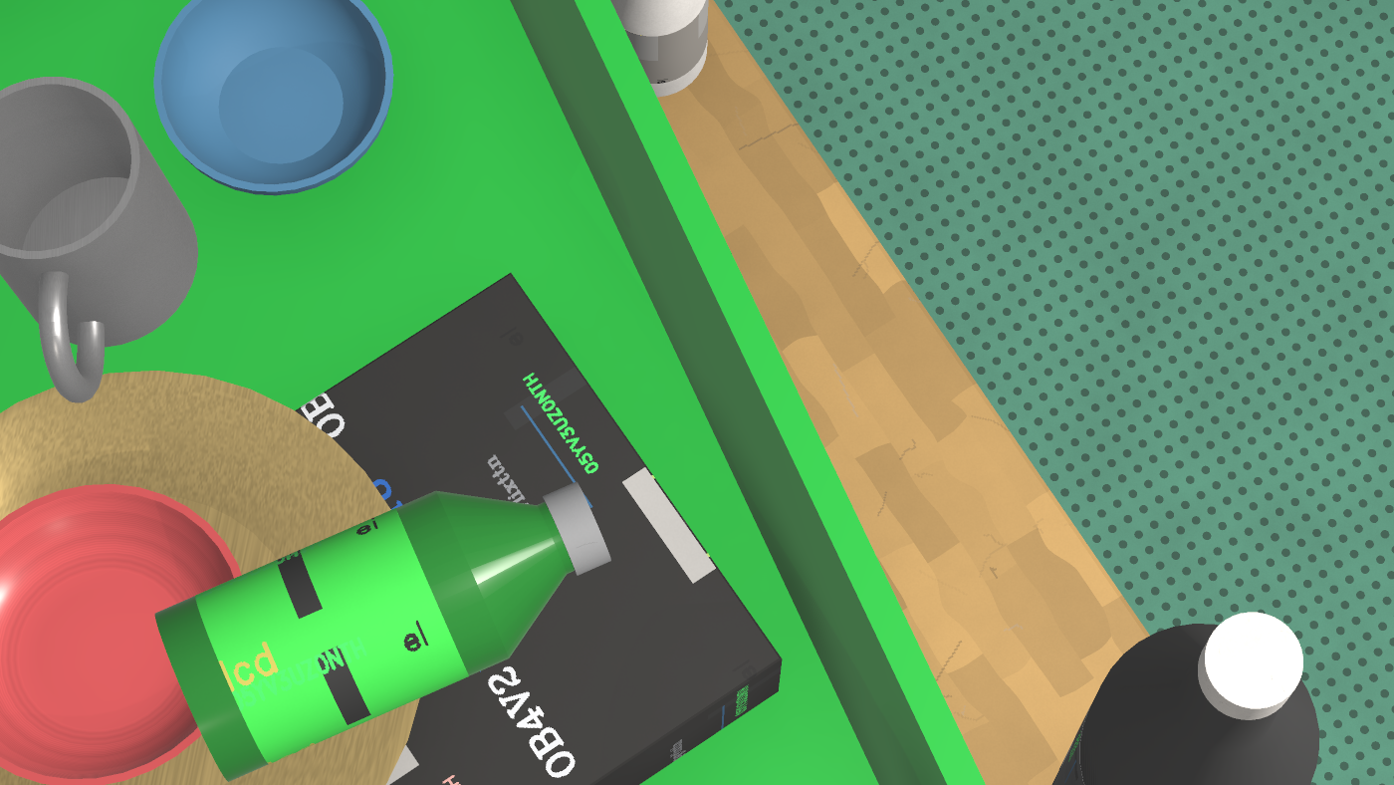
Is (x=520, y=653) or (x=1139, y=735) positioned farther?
(x=520, y=653)

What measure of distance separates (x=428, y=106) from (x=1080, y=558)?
12.35 inches

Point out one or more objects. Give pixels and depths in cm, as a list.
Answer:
- bottle [1201,711]: 121.4 cm

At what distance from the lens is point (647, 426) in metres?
1.513

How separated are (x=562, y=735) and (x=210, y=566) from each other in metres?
0.141

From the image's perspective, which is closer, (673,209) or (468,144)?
(673,209)

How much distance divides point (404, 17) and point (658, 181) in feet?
0.756

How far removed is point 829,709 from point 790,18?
0.907m

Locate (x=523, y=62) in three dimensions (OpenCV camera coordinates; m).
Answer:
(-0.069, -0.132, 1.555)

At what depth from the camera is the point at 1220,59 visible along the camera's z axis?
91.16 inches

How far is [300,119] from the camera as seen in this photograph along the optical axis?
154.4 cm

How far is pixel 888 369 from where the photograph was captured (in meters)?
1.523

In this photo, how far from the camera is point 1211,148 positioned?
2300mm

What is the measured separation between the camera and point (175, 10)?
5.121 ft

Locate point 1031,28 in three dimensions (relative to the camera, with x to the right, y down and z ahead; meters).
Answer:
(0.199, -0.216, 2.321)

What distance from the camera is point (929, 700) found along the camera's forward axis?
51.68 inches

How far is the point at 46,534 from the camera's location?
55.57 inches

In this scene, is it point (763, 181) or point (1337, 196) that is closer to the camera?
point (763, 181)
